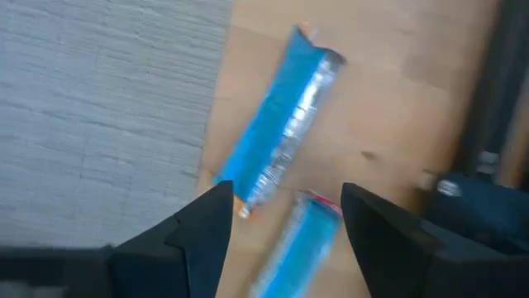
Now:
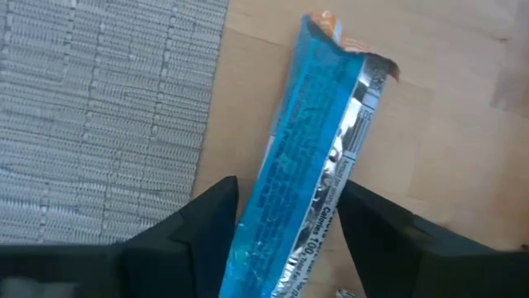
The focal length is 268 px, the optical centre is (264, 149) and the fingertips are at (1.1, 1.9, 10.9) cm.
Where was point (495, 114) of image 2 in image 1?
[405, 82]
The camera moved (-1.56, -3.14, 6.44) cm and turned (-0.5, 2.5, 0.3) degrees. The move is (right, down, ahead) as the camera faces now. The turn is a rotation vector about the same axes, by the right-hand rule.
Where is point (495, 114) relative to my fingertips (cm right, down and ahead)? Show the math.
Same point in image 1: (405, 82)
Lens distortion: small
Without the rotation = (405, 82) rotated by (0.5, -2.5, -0.3) degrees = (390, 80)
Shift in x = 390 - 495 = -105 px
Pixels from centre = 390 - 264 = 126 px
Depth = (focal length * move right - pixels from centre * move ahead) / shift = (268 * (-1.56) - 126 * 6.44) / (-105) = (-418.08 - 811.44) / (-105) = -1229.52 / (-105) = 11.7 cm
Right of the camera = (x - centre x) * depth / focal length = (495 - 264) * 11.7 / 268 = 10.1 cm
Down from the camera = (y - centre y) * depth / focal length = (114 - 149) * 11.7 / 268 = -1.5 cm
Offset = (right, down, depth) - fingertips = (10.1, -1.5, 11.7) - (1.1, 1.9, 10.9) = (9.0, -3.4, 0.8) cm
Between the fingers? no
